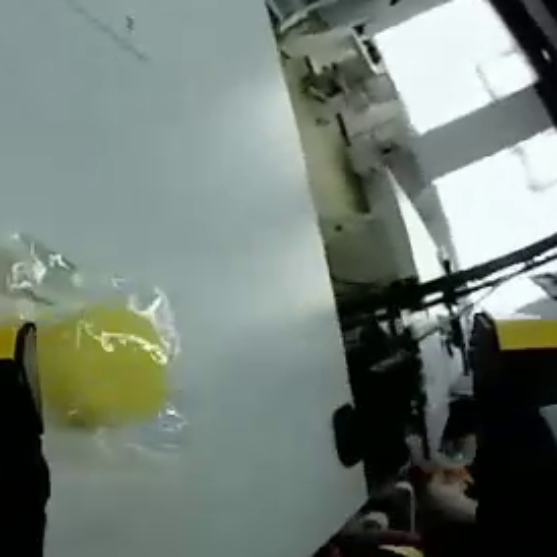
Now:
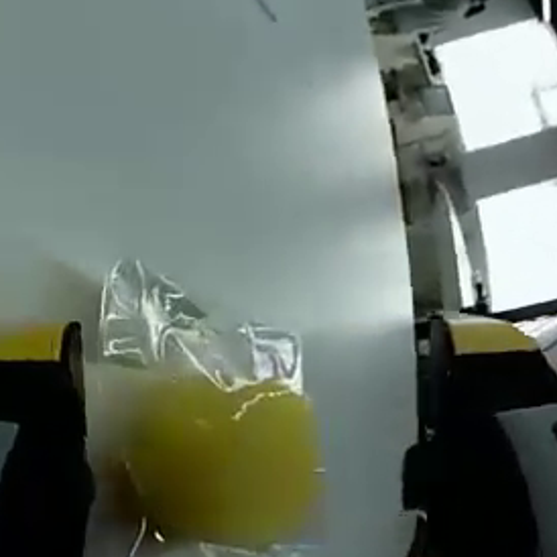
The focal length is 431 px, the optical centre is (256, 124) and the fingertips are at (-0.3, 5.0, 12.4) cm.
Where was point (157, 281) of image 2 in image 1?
[44, 248]
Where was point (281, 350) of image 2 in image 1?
[139, 295]
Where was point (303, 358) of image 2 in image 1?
[189, 320]
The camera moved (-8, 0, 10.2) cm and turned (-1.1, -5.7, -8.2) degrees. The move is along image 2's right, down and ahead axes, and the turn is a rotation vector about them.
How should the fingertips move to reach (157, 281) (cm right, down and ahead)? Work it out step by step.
In image 1: (44, 248)
Lens distortion: too large to triangulate
Depth ≈ 16.1 cm
Right of the camera ≈ -4.0 cm
Down from the camera ≈ 6.3 cm
From the fingertips = (right, down, depth) - fingertips = (-4.0, 6.3, 16.1) - (-0.3, 5.0, 12.4) = (-3.7, 1.3, 3.7) cm
Is that point where the fingertips would close? no
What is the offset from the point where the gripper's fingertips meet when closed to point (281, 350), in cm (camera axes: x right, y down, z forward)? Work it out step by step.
In image 1: (139, 295)
Lens distortion: too large to triangulate
Depth ≈ 22.7 cm
Right of the camera ≈ 1.4 cm
Down from the camera ≈ 13.3 cm
From the fingertips = (right, down, depth) - fingertips = (1.4, 13.3, 22.7) - (-0.3, 5.0, 12.4) = (1.7, 8.3, 10.3) cm
Is that point where the fingertips would close? no
